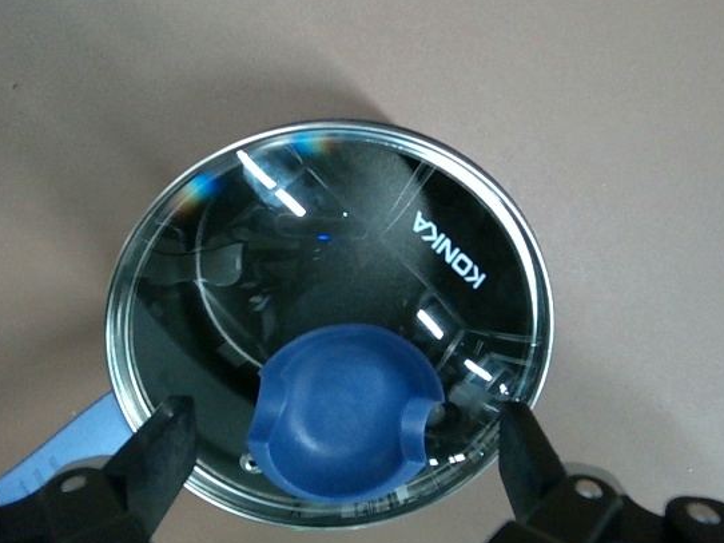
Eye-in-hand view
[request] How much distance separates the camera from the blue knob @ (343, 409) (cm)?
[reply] That's 15.7 centimeters.
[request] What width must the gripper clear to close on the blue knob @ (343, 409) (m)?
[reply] Roughly 0.051 meters.
